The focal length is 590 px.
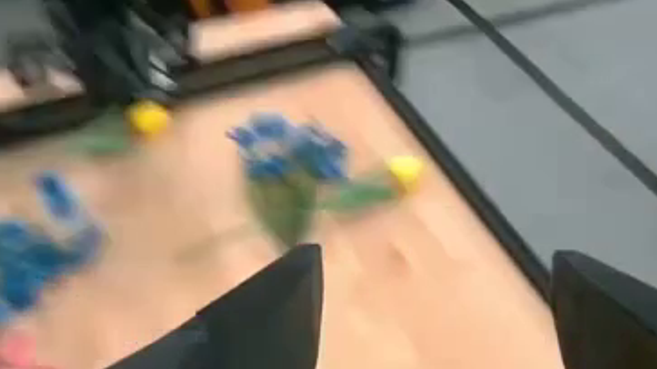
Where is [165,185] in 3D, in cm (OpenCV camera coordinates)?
(-19.8, 0.1, 74.1)

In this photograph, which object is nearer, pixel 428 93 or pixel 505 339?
pixel 505 339

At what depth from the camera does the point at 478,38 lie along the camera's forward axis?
2.311m

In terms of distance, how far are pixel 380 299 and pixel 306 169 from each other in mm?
198

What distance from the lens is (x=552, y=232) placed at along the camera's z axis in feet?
5.538

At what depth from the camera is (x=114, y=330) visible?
61.3 centimetres

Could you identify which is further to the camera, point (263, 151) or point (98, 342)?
point (263, 151)

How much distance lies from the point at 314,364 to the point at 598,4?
9.243 feet

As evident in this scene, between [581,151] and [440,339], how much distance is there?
5.008 ft

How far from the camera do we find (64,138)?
0.789 meters

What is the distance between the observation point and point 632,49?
89.93 inches

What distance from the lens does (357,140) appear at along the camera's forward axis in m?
0.793

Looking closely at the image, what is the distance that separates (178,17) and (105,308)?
1.041ft

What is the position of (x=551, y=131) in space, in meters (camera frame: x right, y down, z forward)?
(0.777, -0.186, 1.971)

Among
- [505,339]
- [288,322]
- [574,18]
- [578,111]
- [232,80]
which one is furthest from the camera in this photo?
[574,18]

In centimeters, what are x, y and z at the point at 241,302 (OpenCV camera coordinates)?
(-1.1, 1.6, 8.0)

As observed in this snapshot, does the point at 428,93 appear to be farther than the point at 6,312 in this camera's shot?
Yes

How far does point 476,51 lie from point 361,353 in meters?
1.886

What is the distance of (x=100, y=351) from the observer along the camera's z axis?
23.51 inches

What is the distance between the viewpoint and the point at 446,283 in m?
0.647

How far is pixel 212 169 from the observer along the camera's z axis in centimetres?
75.9

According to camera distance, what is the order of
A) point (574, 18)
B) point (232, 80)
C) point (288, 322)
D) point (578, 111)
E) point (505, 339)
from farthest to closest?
1. point (574, 18)
2. point (578, 111)
3. point (232, 80)
4. point (505, 339)
5. point (288, 322)

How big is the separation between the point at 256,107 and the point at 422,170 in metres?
0.256
